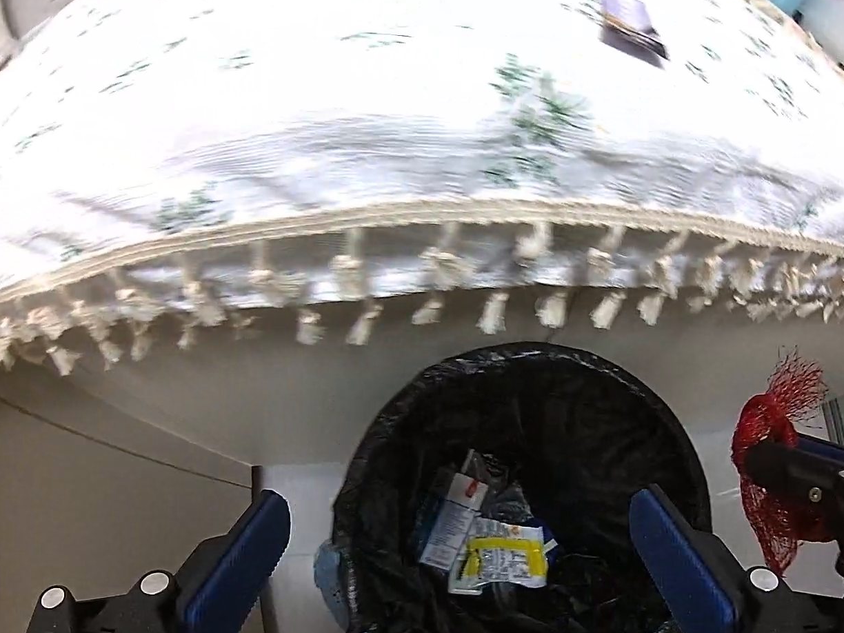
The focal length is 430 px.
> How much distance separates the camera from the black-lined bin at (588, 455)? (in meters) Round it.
0.40 meters
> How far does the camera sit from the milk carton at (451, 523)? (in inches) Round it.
18 inches
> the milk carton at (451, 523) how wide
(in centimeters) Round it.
6 centimeters
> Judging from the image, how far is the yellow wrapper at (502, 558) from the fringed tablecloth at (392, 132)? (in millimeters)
431 millimeters
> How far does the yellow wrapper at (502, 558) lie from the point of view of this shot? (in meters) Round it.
0.44 meters
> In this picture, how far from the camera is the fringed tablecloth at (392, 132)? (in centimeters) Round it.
10 centimeters
